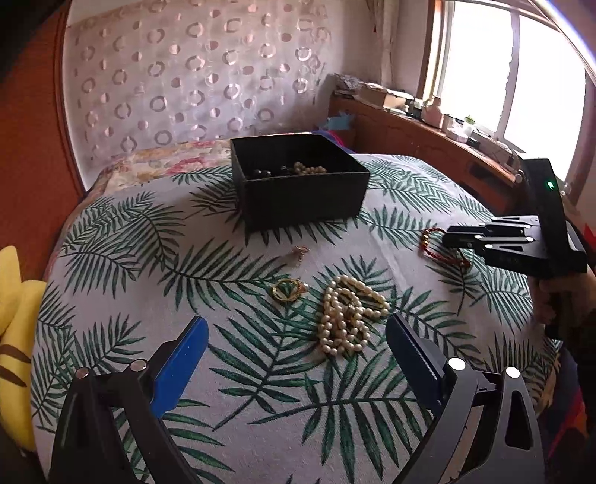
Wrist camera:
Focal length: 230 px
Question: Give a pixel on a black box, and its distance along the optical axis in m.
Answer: [298, 182], 0.194 m

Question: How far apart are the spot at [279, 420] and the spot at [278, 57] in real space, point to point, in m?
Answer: 2.218

